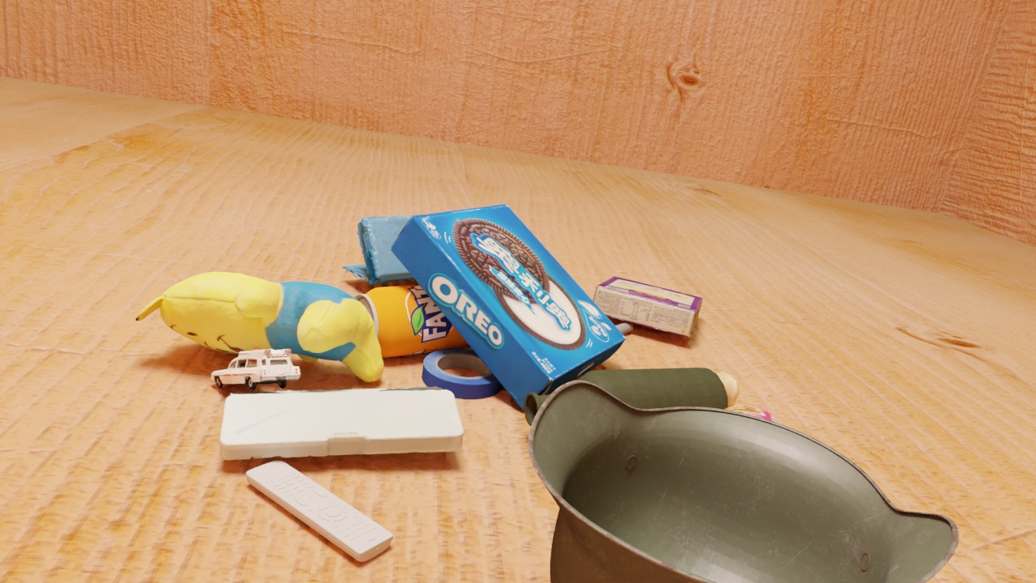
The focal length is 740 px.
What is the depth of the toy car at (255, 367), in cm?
68.4
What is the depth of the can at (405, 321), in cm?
85.7
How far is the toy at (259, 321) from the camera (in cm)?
74.5
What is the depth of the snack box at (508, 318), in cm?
85.6
